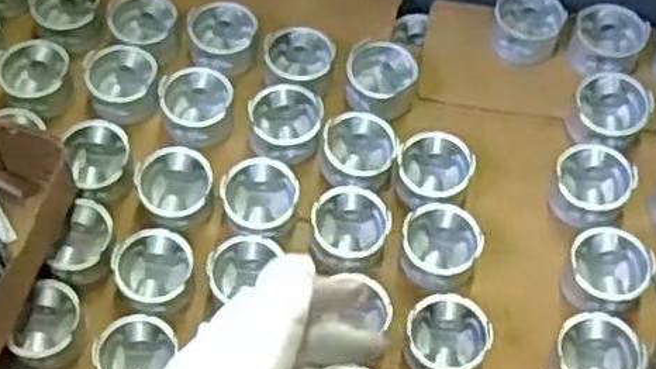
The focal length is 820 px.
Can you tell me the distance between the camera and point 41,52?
0.915 meters

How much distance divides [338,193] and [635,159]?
33.5cm

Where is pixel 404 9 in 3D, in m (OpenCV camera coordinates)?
(0.095, -0.218, 1.042)

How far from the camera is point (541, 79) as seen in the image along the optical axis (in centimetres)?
97.3

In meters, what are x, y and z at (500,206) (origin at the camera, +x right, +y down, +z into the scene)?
(0.190, 0.025, 0.917)

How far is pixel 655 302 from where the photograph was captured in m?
0.837

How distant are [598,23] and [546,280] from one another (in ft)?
1.031

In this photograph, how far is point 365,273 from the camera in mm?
829

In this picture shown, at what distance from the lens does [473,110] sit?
963 mm

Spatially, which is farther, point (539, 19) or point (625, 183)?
point (539, 19)

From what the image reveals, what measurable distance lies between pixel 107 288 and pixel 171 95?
0.226 meters

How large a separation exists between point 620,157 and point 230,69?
1.415 feet

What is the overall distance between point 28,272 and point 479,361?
0.436 metres

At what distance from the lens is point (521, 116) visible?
0.954 m

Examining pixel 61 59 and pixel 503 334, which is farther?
pixel 61 59

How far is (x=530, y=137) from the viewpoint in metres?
0.947

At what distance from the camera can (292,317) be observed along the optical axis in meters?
0.329

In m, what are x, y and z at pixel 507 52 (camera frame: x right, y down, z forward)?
(0.207, -0.152, 0.969)

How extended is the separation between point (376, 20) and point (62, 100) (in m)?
0.379

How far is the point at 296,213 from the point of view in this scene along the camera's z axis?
0.876 meters
